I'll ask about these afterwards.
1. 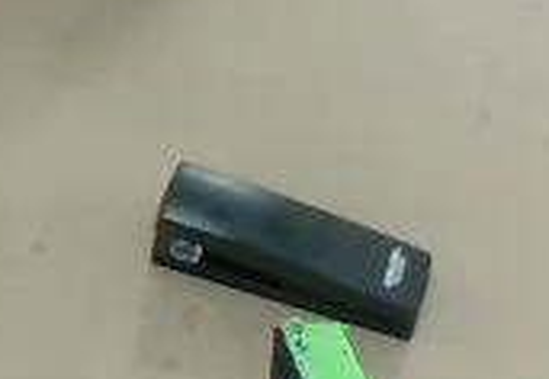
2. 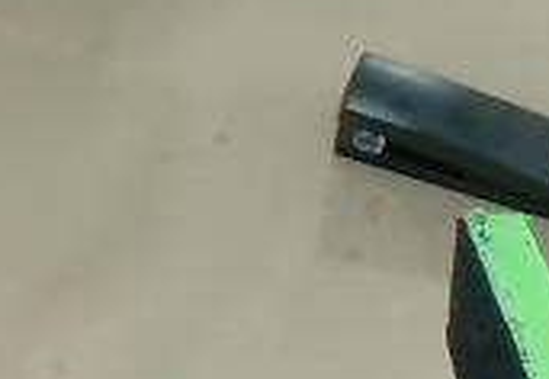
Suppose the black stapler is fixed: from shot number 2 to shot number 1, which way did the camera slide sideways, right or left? right
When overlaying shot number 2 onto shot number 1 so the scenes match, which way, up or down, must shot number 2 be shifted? down
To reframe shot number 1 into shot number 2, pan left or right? left
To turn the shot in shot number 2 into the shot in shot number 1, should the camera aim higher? yes
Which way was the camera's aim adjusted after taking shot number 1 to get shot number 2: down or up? down
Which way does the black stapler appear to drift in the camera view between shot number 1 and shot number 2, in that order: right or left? right
